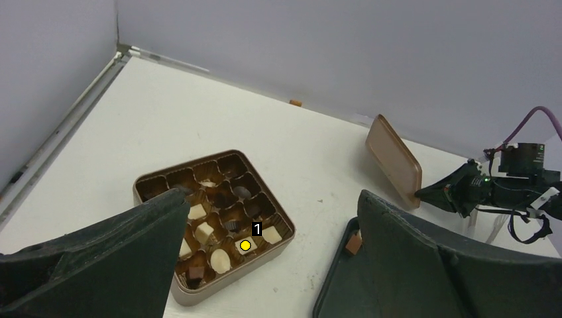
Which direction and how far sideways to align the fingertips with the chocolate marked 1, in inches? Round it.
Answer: left 2 inches
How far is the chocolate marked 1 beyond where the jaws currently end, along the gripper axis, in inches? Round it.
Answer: approx. 4 inches
